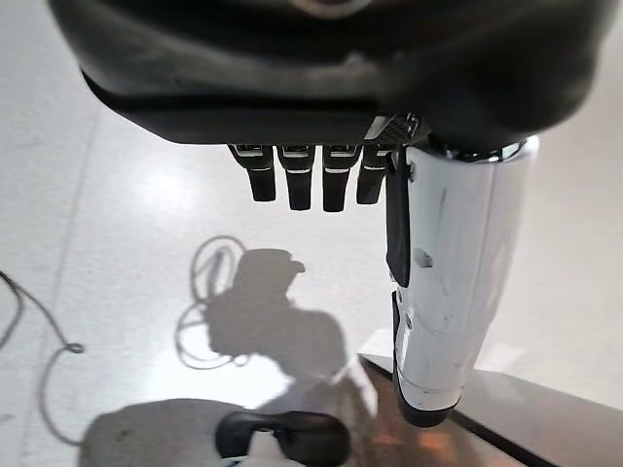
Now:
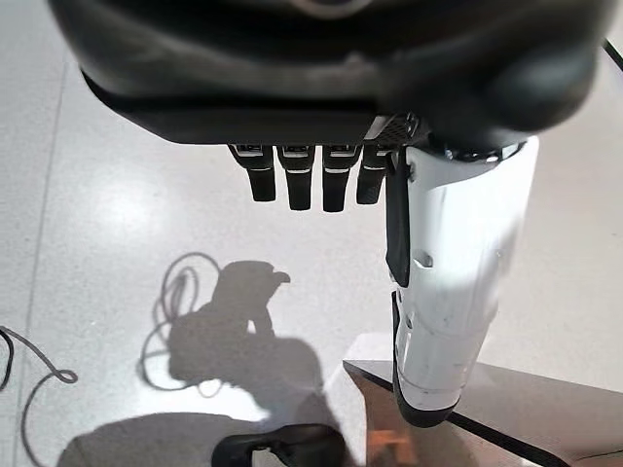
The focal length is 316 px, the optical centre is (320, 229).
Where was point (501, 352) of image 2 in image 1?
[534, 366]
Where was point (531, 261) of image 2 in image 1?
[576, 272]
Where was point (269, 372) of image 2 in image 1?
[282, 355]
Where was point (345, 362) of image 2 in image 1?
[360, 355]
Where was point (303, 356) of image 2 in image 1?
[318, 343]
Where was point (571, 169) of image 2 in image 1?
out of view
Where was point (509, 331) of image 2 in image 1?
[545, 344]
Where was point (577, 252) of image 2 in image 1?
out of view
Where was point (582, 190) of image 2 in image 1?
out of view
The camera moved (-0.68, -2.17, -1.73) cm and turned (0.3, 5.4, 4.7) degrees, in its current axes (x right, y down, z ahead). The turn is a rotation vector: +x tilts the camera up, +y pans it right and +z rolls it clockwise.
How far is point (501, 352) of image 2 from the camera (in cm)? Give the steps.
In image 1: (534, 366)
Lens distortion: small
With the camera's turn undone = (534, 366) rotated by (-0.3, -5.4, -4.7) degrees = (503, 344)
Shift in y = 344 - 352 = -8 px, too small to triangulate
Depth by eye ~ 61.4 cm
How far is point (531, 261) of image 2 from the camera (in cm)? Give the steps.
In image 1: (576, 272)
Lens distortion: small
With the camera's turn undone = (576, 272) rotated by (-0.3, -5.4, -4.7) degrees = (533, 252)
Shift in y = 252 - 261 = -9 px, too small to triangulate
Depth by eye ~ 71.9 cm
